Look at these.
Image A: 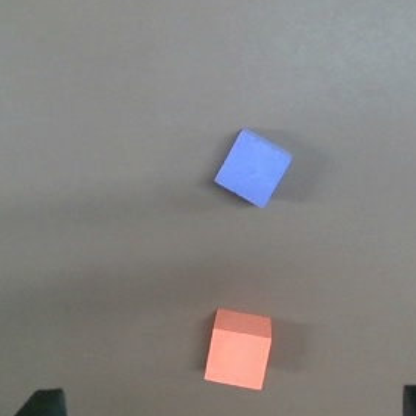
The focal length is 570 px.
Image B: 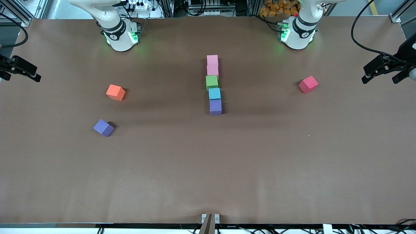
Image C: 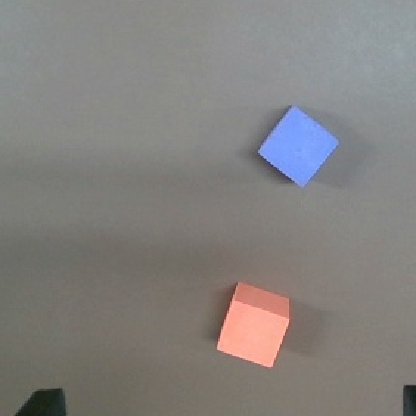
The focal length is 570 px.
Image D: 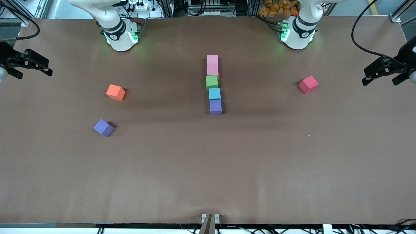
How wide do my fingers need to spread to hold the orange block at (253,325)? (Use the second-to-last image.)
Roughly 0.067 meters
